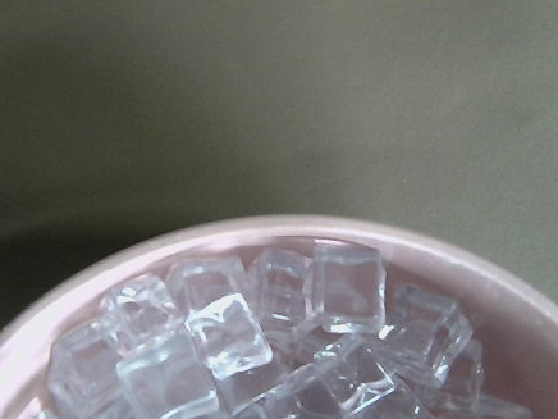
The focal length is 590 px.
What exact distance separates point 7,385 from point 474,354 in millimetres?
147

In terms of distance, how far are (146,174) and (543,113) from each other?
15.6 centimetres

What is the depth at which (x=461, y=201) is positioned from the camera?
24.1cm

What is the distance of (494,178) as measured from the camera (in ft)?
0.791

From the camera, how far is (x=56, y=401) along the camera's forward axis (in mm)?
183

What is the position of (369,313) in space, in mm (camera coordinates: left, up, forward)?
(-28, -32, 185)

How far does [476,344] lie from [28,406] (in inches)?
5.79

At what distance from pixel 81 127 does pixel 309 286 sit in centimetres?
11.2

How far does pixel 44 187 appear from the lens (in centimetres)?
22.9

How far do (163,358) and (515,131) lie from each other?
0.160 m

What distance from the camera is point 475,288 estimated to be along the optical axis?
0.541 feet

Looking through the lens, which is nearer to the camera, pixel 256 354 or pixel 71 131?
pixel 256 354

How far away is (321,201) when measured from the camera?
9.37 inches

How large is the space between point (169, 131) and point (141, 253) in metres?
0.100

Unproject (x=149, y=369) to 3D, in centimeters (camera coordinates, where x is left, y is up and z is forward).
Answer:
(3.9, -4.9, 17.5)

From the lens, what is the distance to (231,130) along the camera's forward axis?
0.762 ft

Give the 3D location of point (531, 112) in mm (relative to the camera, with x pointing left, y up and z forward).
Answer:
(-97, 37, 239)

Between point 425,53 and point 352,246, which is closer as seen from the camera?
point 352,246

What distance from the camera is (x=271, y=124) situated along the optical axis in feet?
0.765

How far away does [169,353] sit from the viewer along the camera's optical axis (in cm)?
17.6

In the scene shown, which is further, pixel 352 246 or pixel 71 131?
pixel 71 131
